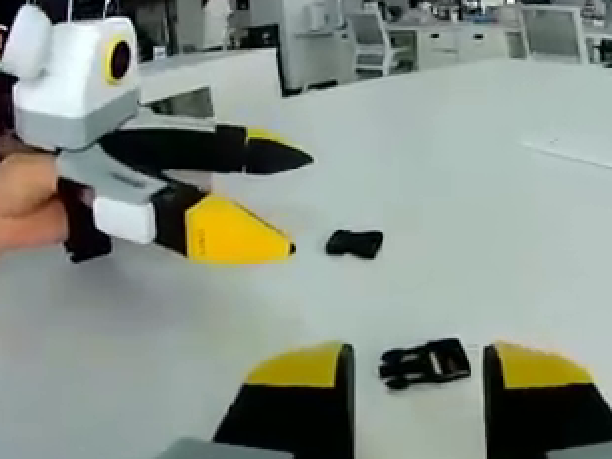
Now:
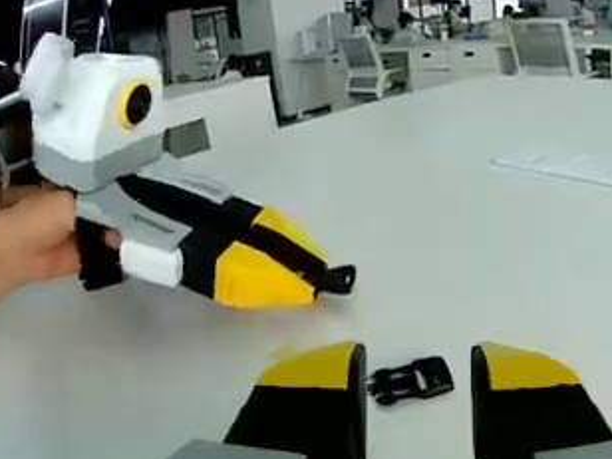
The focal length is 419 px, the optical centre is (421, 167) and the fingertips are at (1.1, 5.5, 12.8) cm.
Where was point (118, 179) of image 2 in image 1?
[101, 139]
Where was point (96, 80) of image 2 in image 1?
[82, 38]
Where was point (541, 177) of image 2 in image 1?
[552, 160]
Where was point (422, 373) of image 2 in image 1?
[438, 356]
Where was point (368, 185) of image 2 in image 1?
[379, 158]
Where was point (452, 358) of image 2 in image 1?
[467, 343]
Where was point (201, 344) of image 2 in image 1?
[194, 319]
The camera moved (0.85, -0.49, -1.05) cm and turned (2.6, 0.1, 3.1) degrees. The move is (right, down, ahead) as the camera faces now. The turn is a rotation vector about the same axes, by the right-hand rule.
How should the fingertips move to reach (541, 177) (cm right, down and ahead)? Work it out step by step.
Same point in image 1: (552, 160)
Lens distortion: too large to triangulate
Depth by eye ~ 35.5 cm
Right of the camera ~ 10.5 cm
Down from the camera ~ 0.9 cm
Offset = (right, down, depth) - fingertips = (10.5, 0.9, 35.5) - (1.1, 5.5, 12.8) = (9.4, -4.6, 22.7) cm
Between the fingers? no
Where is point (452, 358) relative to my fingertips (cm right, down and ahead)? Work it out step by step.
Same point in image 1: (467, 343)
Lens distortion: too large to triangulate
Depth by eye ~ 16.8 cm
Right of the camera ~ 1.3 cm
Down from the camera ~ 8.3 cm
Offset = (right, down, depth) - fingertips = (1.3, 8.3, 16.8) - (1.1, 5.5, 12.8) = (0.2, 2.8, 4.0) cm
Between the fingers? no
